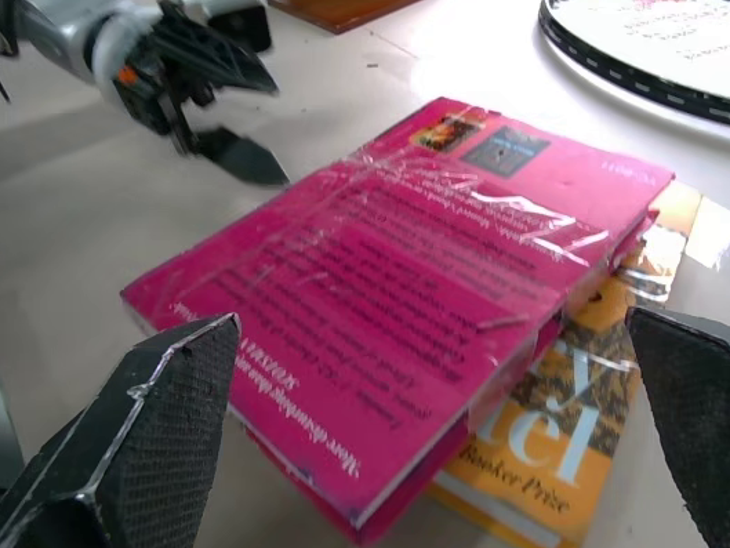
Report the depth value at the yellow book seen at [569, 449]. (Unit: inches)
From where the picture was taken, the yellow book seen at [569, 449] is about 8.0 in away.

Report the depth value at the spot at pixel [22, 312]. (Unit: inches)
From where the picture was taken, the spot at pixel [22, 312] is about 11.5 in away.

Report the depth value at the spot at pixel [697, 189]. (Unit: inches)
From where the picture was taken, the spot at pixel [697, 189] is about 13.4 in away.

